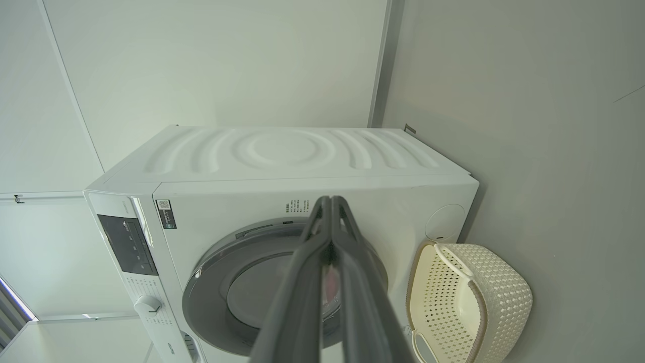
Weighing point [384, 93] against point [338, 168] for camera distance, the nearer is point [338, 168].
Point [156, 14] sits 28 inches from the camera.
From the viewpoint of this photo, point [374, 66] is 36 inches away.
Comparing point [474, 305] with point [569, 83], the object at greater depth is point [474, 305].
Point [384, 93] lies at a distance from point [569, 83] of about 27 inches.
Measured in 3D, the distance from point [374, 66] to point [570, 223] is 31 inches.
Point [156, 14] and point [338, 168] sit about 29 inches from each other.
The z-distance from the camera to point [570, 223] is 14 inches.
